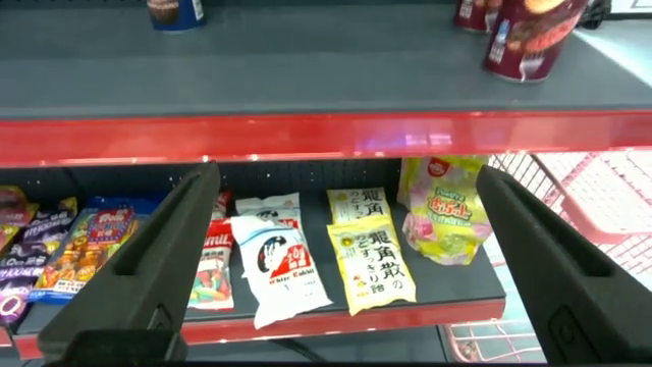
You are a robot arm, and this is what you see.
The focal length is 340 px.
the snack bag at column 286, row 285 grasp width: 11.7 centimeters
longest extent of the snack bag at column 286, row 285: 18.1 centimeters
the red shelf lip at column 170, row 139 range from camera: 29.0 centimeters
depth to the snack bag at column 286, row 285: 57.5 centimeters
